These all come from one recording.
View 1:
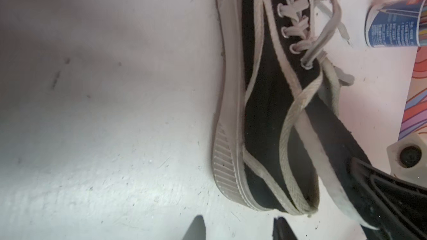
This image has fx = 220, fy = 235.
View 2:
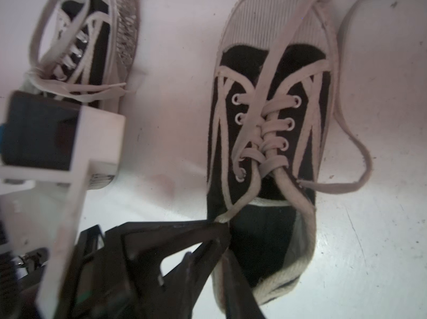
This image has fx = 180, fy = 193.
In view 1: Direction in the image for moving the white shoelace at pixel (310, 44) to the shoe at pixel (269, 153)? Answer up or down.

down

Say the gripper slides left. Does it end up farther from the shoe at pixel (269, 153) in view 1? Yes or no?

yes

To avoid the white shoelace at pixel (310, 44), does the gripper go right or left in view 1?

left

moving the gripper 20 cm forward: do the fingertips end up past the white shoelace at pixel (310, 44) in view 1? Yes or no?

yes

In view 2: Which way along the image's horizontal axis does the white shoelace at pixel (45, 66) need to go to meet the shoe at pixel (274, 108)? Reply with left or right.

right

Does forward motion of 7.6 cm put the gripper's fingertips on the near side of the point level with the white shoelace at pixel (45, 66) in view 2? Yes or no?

yes

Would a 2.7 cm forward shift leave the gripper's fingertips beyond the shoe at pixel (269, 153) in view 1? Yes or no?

no

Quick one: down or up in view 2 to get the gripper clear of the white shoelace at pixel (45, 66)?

down

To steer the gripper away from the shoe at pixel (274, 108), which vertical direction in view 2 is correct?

down

